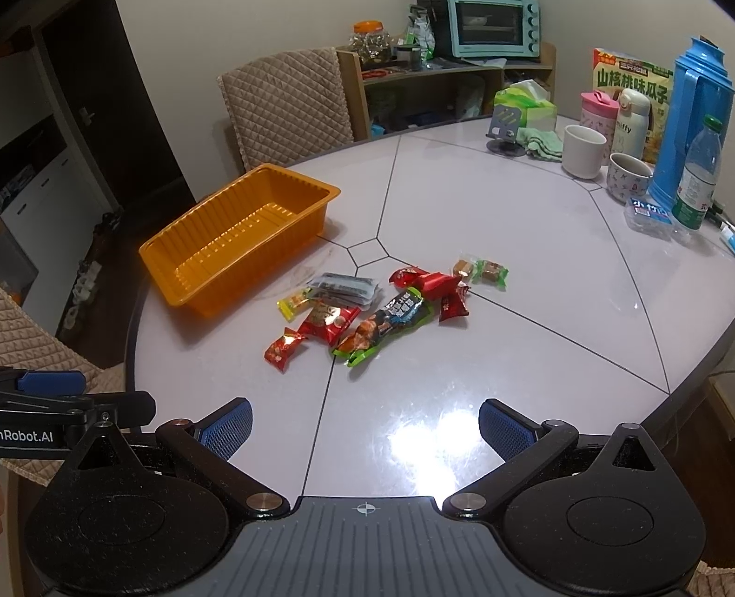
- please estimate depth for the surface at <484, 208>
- It's roughly 0.512m from the lens.
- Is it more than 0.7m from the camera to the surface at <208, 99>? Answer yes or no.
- yes
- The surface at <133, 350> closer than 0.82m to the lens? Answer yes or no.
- yes
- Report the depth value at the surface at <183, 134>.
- Approximately 1.236m.
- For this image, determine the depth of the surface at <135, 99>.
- The surface at <135, 99> sits about 2.017m away.
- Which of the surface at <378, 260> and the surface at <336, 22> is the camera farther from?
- It's the surface at <336, 22>.
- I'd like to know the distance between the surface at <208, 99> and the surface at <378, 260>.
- About 1.257m, straight-line.
